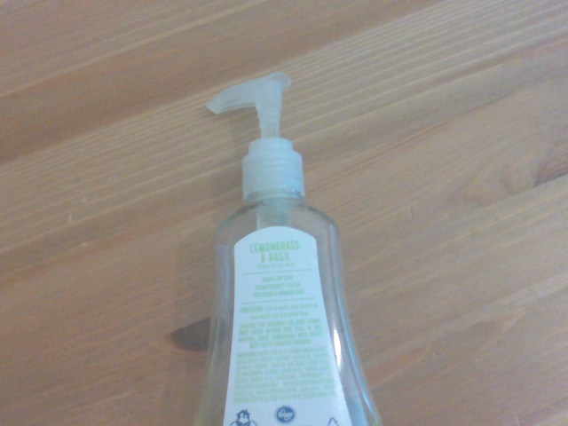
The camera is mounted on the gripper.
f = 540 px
I need the actual distance from the point at (x=319, y=191) to the point at (x=145, y=287), not the on-screen one.
~9.1cm

The point at (x=78, y=348) closer than 40cm to the lens? Answer yes or no.
Yes

How far into the scene is the point at (x=343, y=125), counting from the camera?
~26.4cm

How far apart are the point at (x=6, y=272) and the point at (x=130, y=314) in real space, point to point?
~6.0cm

how far the point at (x=343, y=125) from the point at (x=78, y=348)
~15.9cm

what depth is the point at (x=319, y=191) at
~25.5cm

How far off is the point at (x=145, y=287) from whoever took this picture?
~24.4cm

